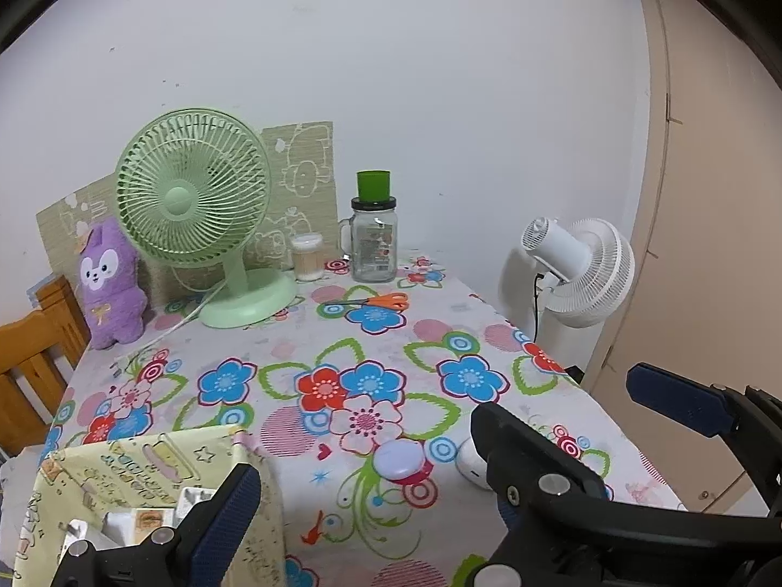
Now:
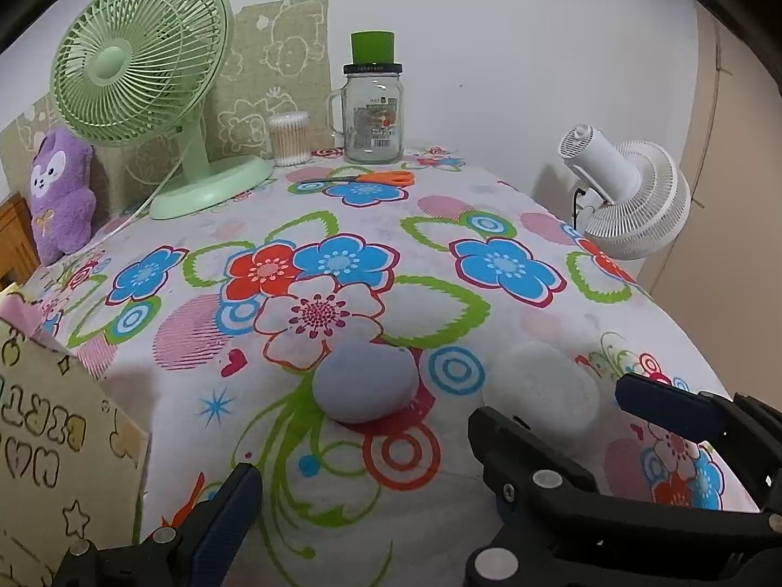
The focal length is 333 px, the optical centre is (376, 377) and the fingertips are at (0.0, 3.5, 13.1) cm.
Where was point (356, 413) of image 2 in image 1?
[396, 475]
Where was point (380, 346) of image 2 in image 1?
[403, 440]
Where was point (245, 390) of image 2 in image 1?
[335, 467]
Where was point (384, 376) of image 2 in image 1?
[407, 456]
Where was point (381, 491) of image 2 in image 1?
[412, 509]
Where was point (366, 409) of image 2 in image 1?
[401, 473]
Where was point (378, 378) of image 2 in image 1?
[405, 457]
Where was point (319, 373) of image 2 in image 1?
[376, 457]
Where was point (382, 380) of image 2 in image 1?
[407, 459]
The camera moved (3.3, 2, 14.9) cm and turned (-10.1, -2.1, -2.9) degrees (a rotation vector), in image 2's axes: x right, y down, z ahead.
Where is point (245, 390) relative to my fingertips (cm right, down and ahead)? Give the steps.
In image 1: (335, 467)
Lens distortion: small
Corrected for the turn = (335, 467) rotated by (10.1, 2.1, 2.9) degrees = (346, 404)
Shift in x = 346 − 245 = 101 px
Pixels from centre = 346 − 376 = -30 px
Depth = (focal length × move right − pixels from centre × move ahead) / shift = (333 × 3.3 − (-30) × 14.9) / 101 = (1098.9 − (-447)) / 101 = 1545.9 / 101 = 15.3 cm
Right of the camera ≈ -6.3 cm
Down from the camera ≈ 0.6 cm
Offset = (right, down, depth) − fingertips = (-6.3, 0.6, 15.3) − (0.0, 3.5, 13.1) = (-6.3, -2.9, 2.2) cm
Between the fingers? no
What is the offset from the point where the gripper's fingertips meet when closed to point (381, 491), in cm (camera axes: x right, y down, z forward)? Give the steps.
In image 1: (412, 509)
Lens distortion: too large to triangulate
Estimated depth ≈ 11.8 cm
Right of the camera ≈ 0.2 cm
Down from the camera ≈ 4.2 cm
Offset = (right, down, depth) − fingertips = (0.2, 4.2, 11.8) − (0.0, 3.5, 13.1) = (0.2, 0.7, -1.3) cm
Between the fingers? yes
